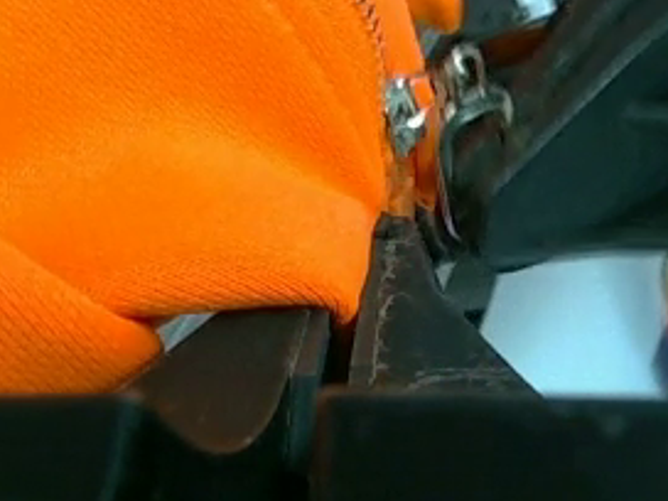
What distance is there between point (143, 57) and point (30, 180)? In m, please.
0.018
Check whether the distance from the camera to point (121, 298) exceeds 0.058 m.
Yes.
i need the depth for point (121, 158)
In m, please.
0.101
Where along the depth axis is point (143, 57), counting from the camera? In m, please.
0.105
Need depth of point (426, 345) from the camera. In m, please.
0.094
In terms of distance to the camera, which is greater: point (30, 180) or point (519, 192)?
point (519, 192)
depth from camera for point (264, 224)
In m, please.
0.101
